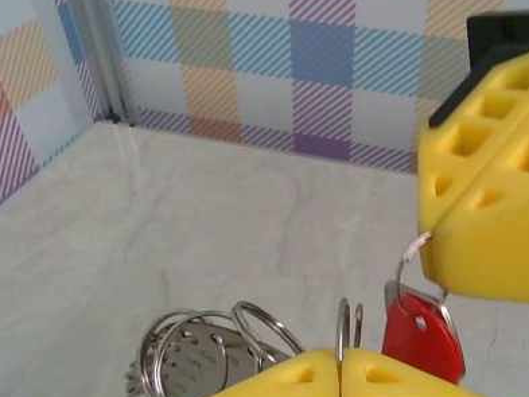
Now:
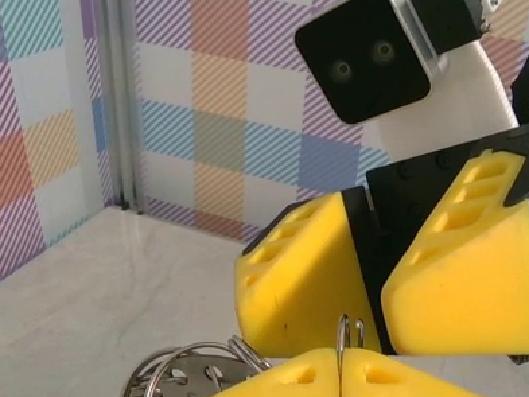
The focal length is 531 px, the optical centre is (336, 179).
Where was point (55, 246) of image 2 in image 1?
[48, 167]
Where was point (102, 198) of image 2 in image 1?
[90, 113]
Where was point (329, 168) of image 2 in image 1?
[323, 56]
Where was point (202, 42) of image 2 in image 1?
out of view
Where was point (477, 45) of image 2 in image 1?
moved
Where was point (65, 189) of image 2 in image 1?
[47, 106]
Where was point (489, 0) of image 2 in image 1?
moved
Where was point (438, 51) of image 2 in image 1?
moved
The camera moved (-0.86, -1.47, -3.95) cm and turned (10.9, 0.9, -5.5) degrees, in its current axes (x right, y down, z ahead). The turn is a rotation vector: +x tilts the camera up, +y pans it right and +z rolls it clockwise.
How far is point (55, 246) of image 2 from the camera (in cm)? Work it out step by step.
In image 1: (48, 167)
Lens distortion: small
With the camera's turn undone = (48, 167) rotated by (-10.9, -0.9, 5.5) degrees = (32, 240)
Disparity in x = 32 - 55 = -23 px
Pixels from centre = 32 - 336 = -304 px
Depth = (focal length · move right - pixels from centre · move ahead) / disparity = (531 · (-0.86) - (-304) · (-3.95)) / (-23) = (-456.66 - 1200.8) / (-23) = -1657.46 / (-23) = 72.1 cm
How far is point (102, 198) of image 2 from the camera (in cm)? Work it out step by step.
In image 1: (90, 113)
Lens distortion: small
With the camera's turn undone = (90, 113) rotated by (-10.9, -0.9, 5.5) degrees = (85, 191)
Disparity in x = 85 - 102 = -17 px
Pixels from centre = 85 - 336 = -251 px
Depth = (focal length · move right - pixels from centre · move ahead) / disparity = (531 · (-0.86) - (-251) · (-3.95)) / (-17) = (-456.66 - 991.45) / (-17) = -1448.11 / (-17) = 85.2 cm
